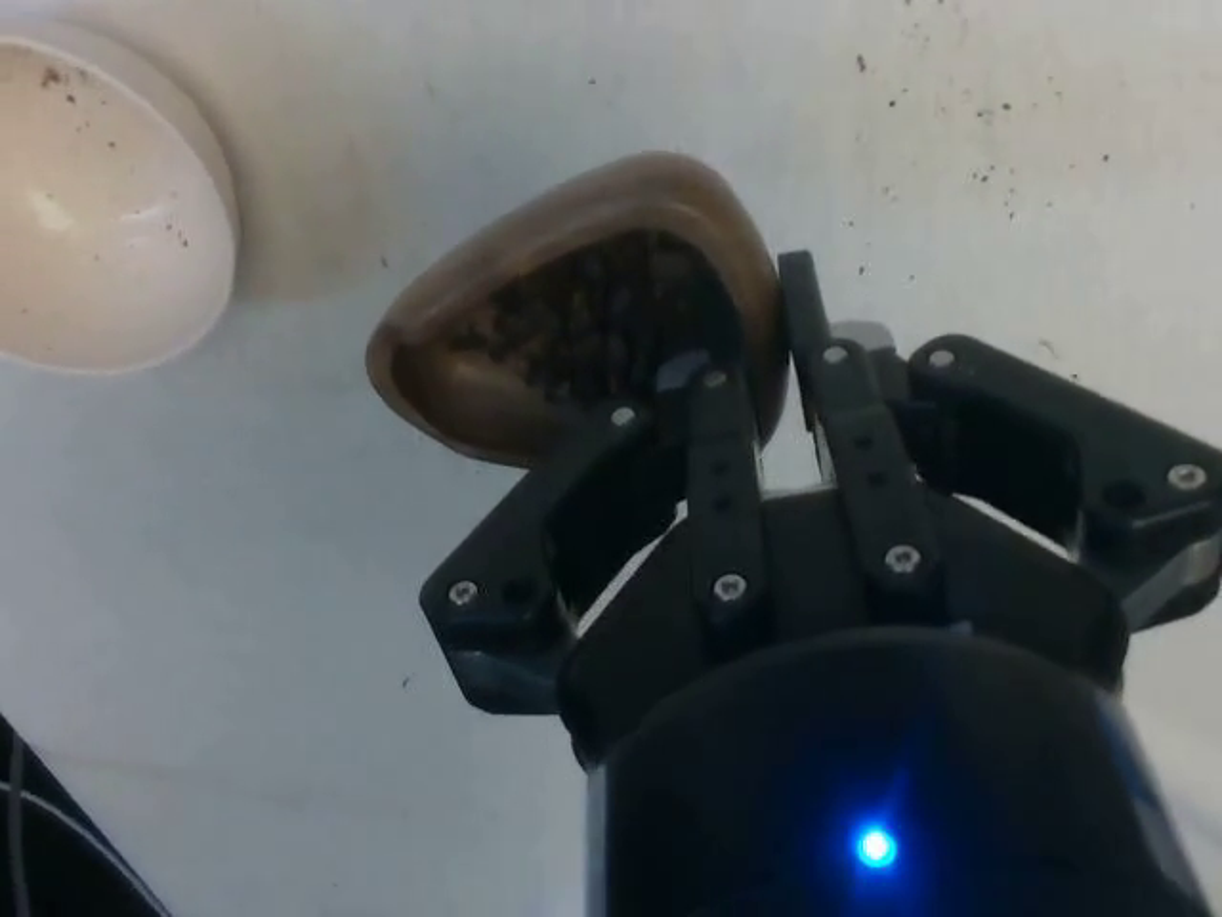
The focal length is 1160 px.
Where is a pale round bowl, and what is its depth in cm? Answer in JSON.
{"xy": [117, 186], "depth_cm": 41.0}
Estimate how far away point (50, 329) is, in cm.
40.8
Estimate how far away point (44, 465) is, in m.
0.504
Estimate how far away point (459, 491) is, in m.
0.509
